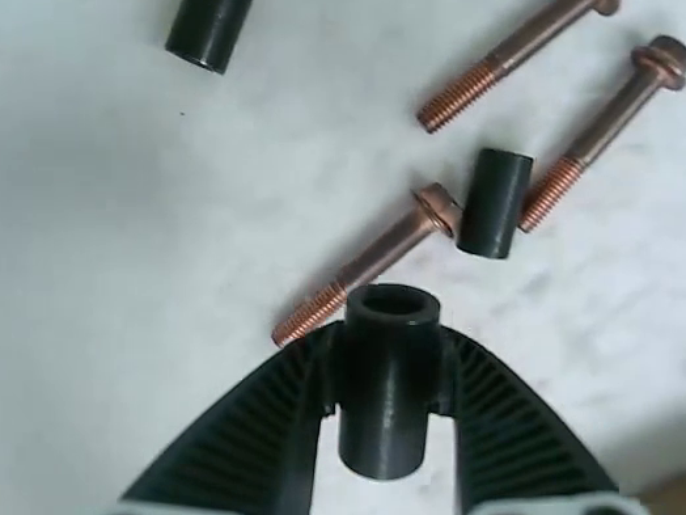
What gripper opening do I need for the smooth black cylindrical sleeve in cm?
2 cm

Looking at this picture, how long is the smooth black cylindrical sleeve in cm?
4 cm

For the white tabletop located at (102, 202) and the smooth black cylindrical sleeve, whose distance to the camera is larger?
The white tabletop

